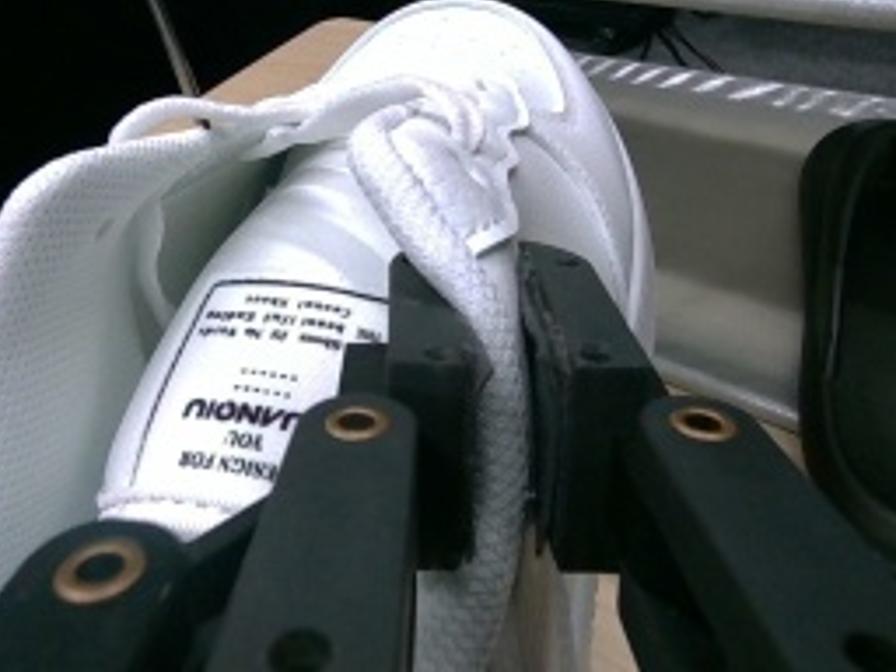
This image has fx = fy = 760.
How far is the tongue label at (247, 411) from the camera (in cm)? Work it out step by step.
Actual size ≈ 3.1 cm
Edges: (203, 501), (311, 285)
Size in the image = √((311 − 203)² + (501 − 285)²) = 241 px
Distance = focal length × actual size / size in the image = 760 × 3.1 / 241 = 9.8 cm
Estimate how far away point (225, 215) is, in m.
0.13
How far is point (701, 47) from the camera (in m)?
1.83
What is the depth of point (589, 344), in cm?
7.9
